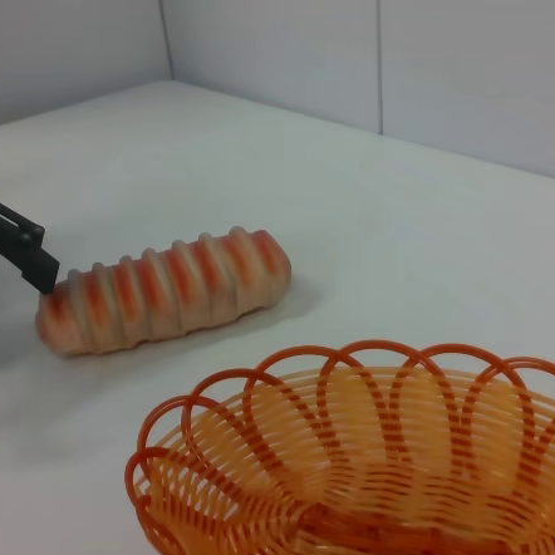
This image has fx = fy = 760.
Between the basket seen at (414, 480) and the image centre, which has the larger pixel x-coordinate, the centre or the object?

the object

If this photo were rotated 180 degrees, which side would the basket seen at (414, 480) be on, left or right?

left

